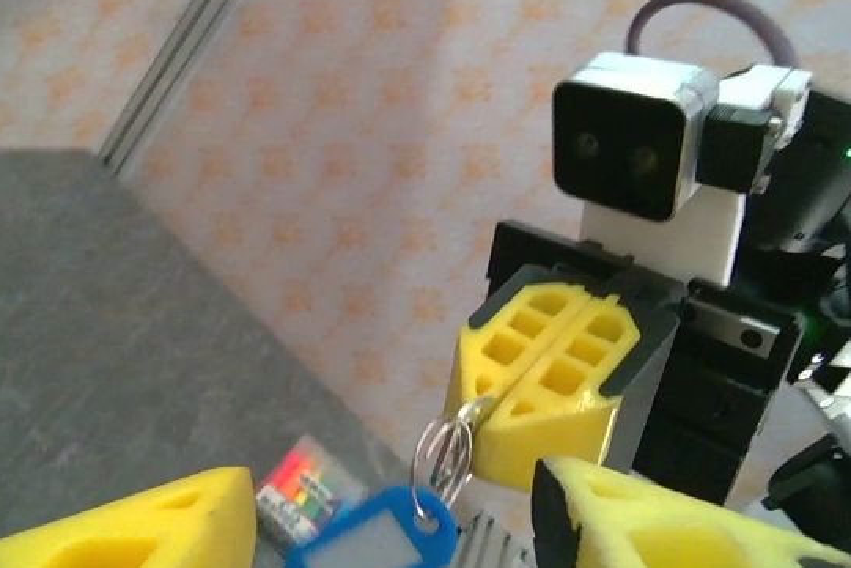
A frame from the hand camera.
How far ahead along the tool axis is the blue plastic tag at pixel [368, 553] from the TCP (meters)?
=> The along-axis distance from the fingertips to the blue plastic tag at pixel [368, 553] works out to 0.028 meters.
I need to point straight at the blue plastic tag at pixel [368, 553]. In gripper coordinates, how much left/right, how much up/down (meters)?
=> In the gripper's own frame, pointing the fingers straight at the blue plastic tag at pixel [368, 553] calls for a shift of 0.007 meters to the left and 0.049 meters down.
